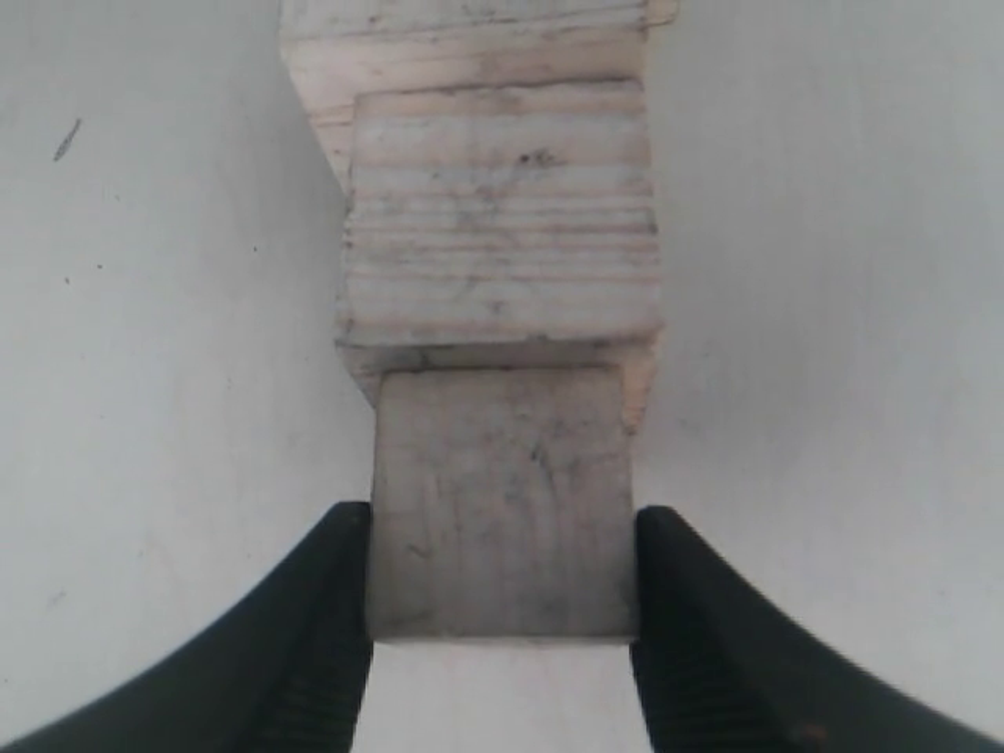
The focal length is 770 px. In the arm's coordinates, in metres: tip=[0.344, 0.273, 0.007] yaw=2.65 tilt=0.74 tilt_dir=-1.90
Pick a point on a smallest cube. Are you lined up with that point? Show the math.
Smallest cube: at (502, 494)
Spot straight below the gripper: (496, 551)
Error right in the picture ~ 0.002 m
Error up in the picture ~ 0.007 m
Picture right, in the arm's axes = (cos(yaw), sin(yaw)) = (cos(2.65), sin(2.65)) = (-0.882, 0.472)
Picture up, in the arm's axes = (-sin(yaw), cos(yaw)) = (-0.472, -0.882)
Move = error right * picture right + error up * picture up = 0.002 * (-0.882, 0.472) + 0.007 * (-0.472, -0.882) = (-0.005, -0.005) m
Target = tip + move = (0.344, 0.273) + (-0.005, -0.005) = (0.339, 0.268) m
Distance to move = sqrt((-0.005)**2 + (-0.005)**2) = 0.007 m
Lined up (within 0.02 m)? 0.007 < 0.02, so yes
